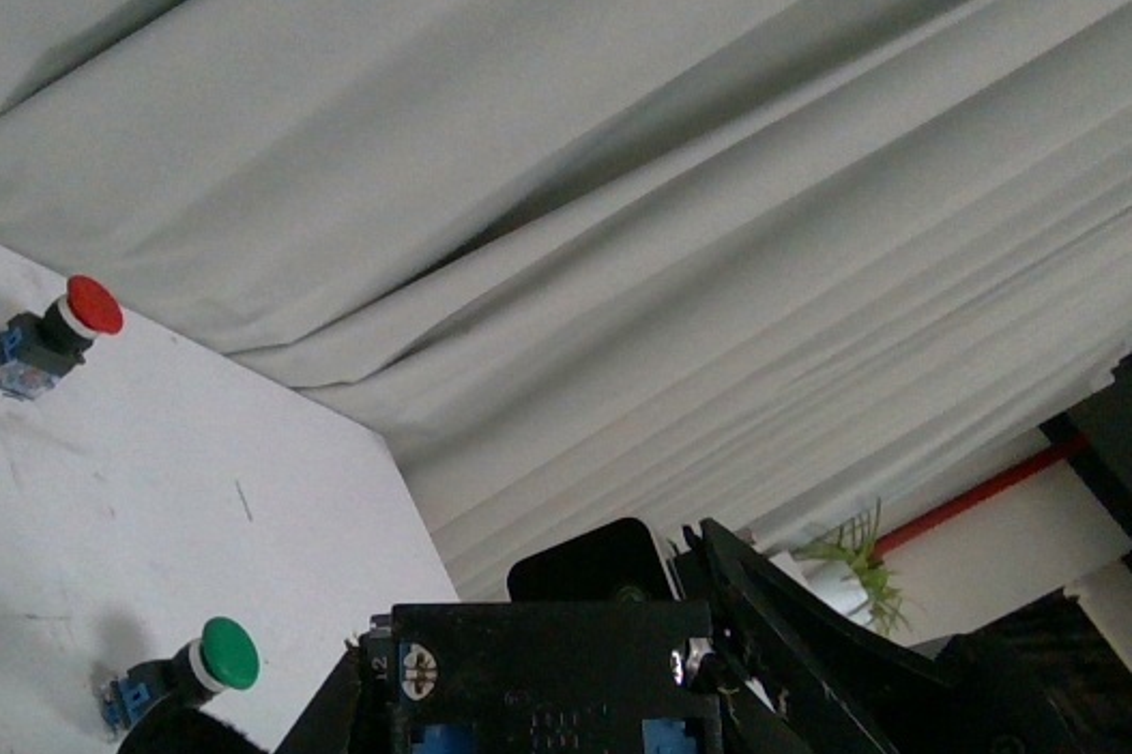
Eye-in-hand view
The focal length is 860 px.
Input: I need the width of the green button.
A: 38 mm
B: 18 mm
Output: A
Input: Let me know the depth of the green button.
A: 423 mm
B: 829 mm
Output: A
